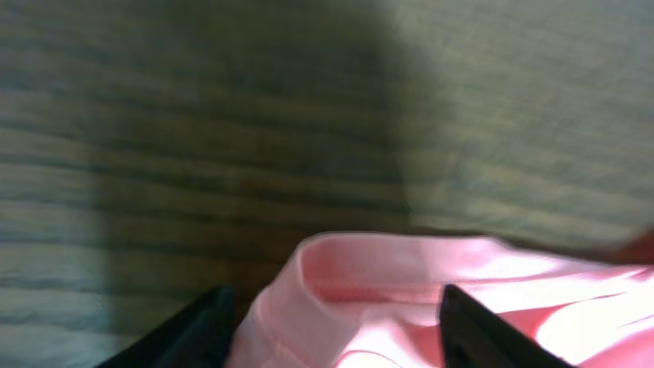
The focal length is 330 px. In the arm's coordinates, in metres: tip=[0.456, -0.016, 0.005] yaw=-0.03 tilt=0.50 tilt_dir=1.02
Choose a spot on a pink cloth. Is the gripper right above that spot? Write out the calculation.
Pink cloth: pixel (362, 282)
Spot straight below the gripper: (324, 299)
Error right in the image ≈ 0.012 m
Error up in the image ≈ 0.003 m
Image right, in the arm's axes = (cos(yaw), sin(yaw)) = (cos(-0.03), sin(-0.03)) = (1.000, -0.030)
Image up, in the arm's axes = (-sin(yaw), cos(yaw)) = (0.030, 1.000)
Move = error right × image right + error up × image up = 0.012 × (1.000, -0.030) + 0.003 × (0.030, 1.000) = (0.012, 0.003) m
New position = tip + move = (0.456, -0.016) + (0.012, 0.003) = (0.468, -0.013) m
Distance to move = √(0.012² + 0.003²) = 0.012 m
Lined up (within 0.02 m)? 0.012 < 0.02, so yes
